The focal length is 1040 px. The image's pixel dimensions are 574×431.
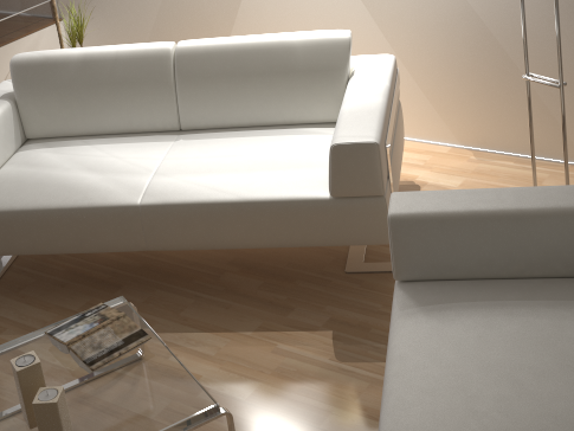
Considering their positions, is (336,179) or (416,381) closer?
(416,381)

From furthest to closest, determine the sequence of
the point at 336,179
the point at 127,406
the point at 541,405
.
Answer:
the point at 336,179
the point at 127,406
the point at 541,405

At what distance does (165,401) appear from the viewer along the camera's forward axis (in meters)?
2.97

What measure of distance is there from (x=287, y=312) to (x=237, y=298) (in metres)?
0.21

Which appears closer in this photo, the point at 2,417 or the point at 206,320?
the point at 2,417

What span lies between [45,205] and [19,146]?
62cm

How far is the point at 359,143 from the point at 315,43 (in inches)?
28.6

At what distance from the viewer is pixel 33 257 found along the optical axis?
14.2 feet

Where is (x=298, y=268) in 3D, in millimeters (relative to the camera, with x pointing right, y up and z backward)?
(43, -189, -3983)

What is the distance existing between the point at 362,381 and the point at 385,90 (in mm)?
1110

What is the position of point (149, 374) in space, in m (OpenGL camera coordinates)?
(-0.39, -0.44, -3.08)

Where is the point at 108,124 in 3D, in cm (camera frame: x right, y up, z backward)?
(-74, 37, -431)

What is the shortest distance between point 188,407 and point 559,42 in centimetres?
175

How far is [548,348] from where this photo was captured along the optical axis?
106 inches

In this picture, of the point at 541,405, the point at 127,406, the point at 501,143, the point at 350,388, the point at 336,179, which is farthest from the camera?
the point at 501,143

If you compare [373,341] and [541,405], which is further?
[373,341]

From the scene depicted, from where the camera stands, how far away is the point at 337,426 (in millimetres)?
3184

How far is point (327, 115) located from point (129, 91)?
82 cm

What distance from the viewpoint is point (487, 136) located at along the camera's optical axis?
15.1 ft

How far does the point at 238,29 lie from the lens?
5146 mm

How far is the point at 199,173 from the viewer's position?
3.87m

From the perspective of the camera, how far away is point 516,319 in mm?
2824

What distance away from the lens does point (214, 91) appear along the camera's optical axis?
4.18 meters
